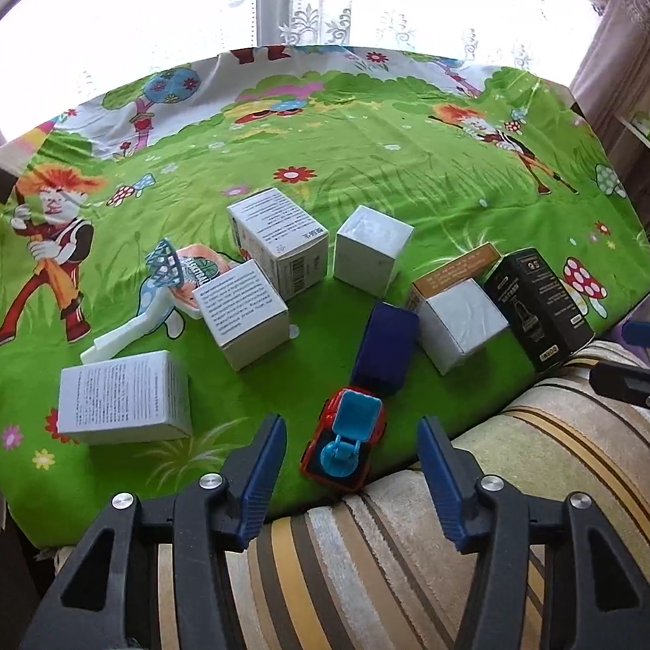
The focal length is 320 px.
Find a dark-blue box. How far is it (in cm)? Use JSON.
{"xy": [386, 345], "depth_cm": 17.6}
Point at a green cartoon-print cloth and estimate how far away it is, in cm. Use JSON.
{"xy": [407, 153], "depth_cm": 31.4}
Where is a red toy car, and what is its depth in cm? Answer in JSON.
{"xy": [344, 438], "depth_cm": 13.6}
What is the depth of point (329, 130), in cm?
32.7
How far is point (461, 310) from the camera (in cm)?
18.0
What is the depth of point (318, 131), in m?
0.324
